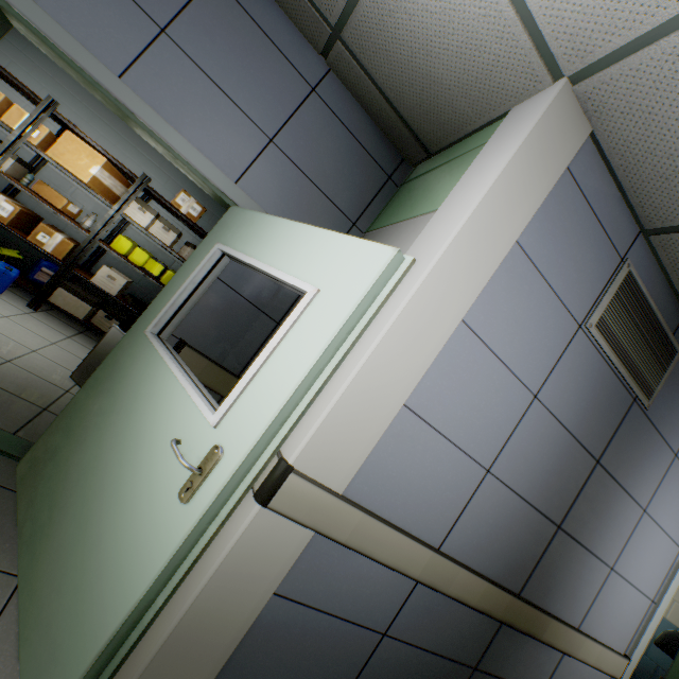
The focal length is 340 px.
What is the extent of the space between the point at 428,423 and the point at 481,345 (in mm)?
469

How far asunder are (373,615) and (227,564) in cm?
86

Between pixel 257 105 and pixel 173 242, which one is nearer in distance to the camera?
pixel 257 105

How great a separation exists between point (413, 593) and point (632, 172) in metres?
2.45

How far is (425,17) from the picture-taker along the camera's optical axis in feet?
5.72

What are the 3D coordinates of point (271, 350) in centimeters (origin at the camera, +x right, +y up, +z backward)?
(-27, -4, -133)

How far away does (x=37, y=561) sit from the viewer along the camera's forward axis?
1.46 meters

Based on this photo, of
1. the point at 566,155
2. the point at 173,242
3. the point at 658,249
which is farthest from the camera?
the point at 173,242

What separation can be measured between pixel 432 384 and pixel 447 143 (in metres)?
1.75

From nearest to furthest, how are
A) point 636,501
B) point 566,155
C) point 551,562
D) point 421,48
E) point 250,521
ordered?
point 250,521
point 566,155
point 421,48
point 551,562
point 636,501

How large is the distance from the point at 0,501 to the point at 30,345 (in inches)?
92.1

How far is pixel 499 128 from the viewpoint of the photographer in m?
1.82

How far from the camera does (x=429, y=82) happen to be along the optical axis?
6.67 feet

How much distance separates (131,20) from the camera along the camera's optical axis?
77.4 inches

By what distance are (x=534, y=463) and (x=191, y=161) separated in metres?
2.78

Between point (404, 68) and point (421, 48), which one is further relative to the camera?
point (404, 68)

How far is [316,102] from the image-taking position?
7.93 ft

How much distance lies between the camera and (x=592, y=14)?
1352 mm

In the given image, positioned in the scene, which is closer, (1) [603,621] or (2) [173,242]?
(1) [603,621]

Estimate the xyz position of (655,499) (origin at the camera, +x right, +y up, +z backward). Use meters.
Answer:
(2.36, -1.20, -2.54)

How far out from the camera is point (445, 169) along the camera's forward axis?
7.13 ft

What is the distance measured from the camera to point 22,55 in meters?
4.52

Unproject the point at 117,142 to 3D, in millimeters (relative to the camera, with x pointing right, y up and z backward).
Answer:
(-3296, 2919, -5035)
